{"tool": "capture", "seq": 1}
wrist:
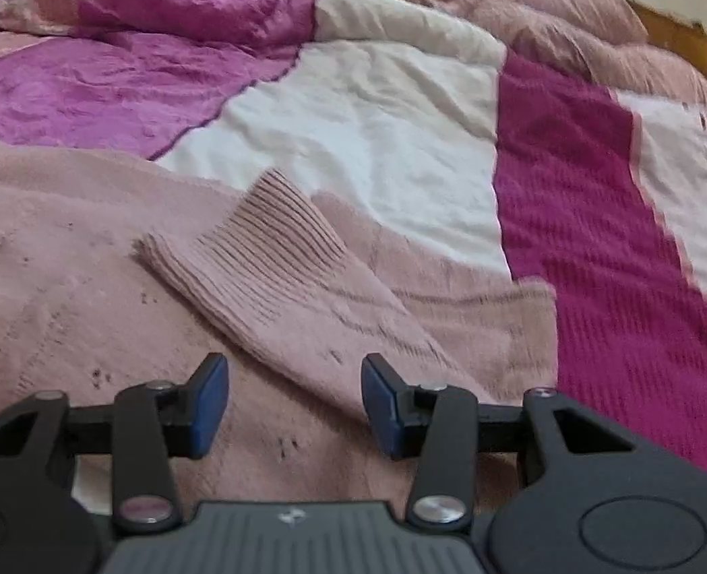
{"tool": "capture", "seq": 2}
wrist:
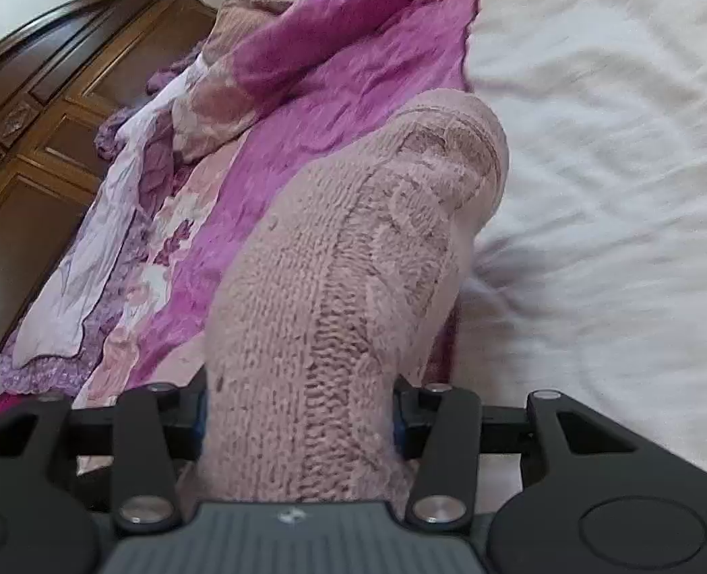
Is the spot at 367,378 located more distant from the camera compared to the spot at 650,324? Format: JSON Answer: {"answer": false}
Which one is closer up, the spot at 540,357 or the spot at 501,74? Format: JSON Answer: {"answer": "spot at 540,357"}
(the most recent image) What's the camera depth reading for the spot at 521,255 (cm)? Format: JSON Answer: {"answer_cm": 27.0}
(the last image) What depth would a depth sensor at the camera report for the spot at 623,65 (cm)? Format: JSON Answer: {"answer_cm": 27.4}
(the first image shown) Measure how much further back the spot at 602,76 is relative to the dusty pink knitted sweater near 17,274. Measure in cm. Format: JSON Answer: {"answer_cm": 50.2}
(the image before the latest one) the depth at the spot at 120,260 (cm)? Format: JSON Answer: {"answer_cm": 22.2}
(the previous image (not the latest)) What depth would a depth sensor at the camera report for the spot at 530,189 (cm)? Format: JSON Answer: {"answer_cm": 44.8}
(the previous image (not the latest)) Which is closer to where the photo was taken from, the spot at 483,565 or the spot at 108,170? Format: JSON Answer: {"answer": "spot at 483,565"}
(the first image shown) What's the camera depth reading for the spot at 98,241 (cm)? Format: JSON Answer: {"answer_cm": 23.7}
